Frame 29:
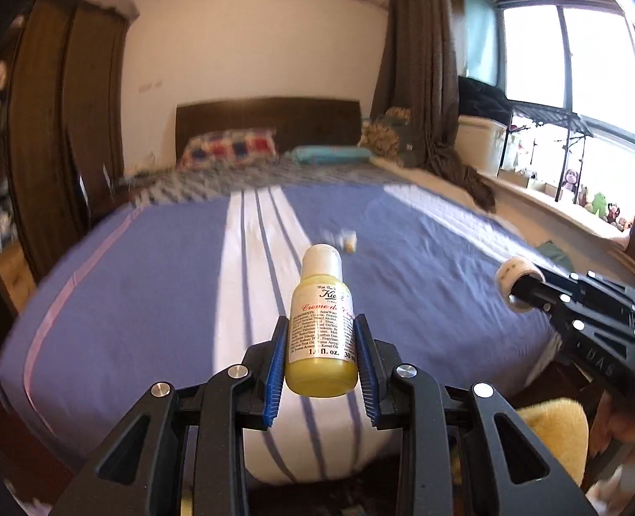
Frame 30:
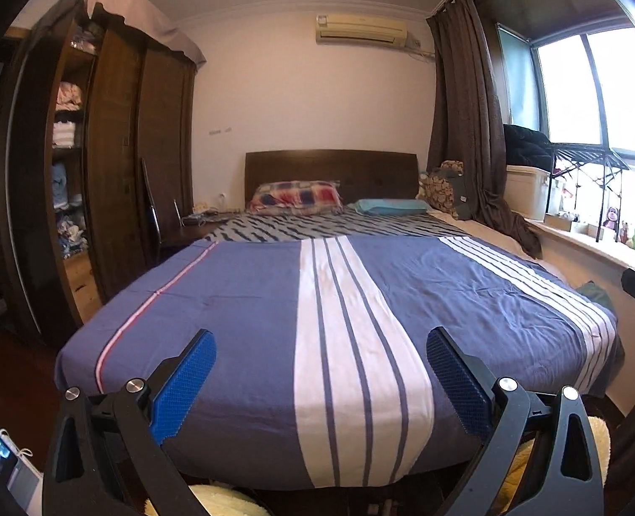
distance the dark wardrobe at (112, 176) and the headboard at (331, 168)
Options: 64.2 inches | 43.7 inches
64.2 inches
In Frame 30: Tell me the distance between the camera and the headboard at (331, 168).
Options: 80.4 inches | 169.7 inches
80.4 inches
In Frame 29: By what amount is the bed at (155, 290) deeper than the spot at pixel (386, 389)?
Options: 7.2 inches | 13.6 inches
13.6 inches
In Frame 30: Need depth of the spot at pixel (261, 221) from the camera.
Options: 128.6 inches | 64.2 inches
64.2 inches
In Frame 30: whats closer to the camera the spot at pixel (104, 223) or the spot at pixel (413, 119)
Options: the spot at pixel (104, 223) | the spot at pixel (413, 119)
the spot at pixel (104, 223)
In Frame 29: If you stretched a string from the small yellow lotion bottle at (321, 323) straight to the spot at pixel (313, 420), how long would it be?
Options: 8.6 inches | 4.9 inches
8.6 inches
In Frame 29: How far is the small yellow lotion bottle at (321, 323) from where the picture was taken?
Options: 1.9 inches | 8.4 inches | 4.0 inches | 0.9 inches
4.0 inches
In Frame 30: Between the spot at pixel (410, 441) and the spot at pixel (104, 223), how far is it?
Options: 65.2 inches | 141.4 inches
65.2 inches
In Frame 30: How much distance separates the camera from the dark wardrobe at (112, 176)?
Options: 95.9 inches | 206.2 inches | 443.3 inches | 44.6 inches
44.6 inches
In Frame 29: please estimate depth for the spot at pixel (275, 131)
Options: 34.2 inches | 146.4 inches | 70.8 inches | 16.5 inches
70.8 inches
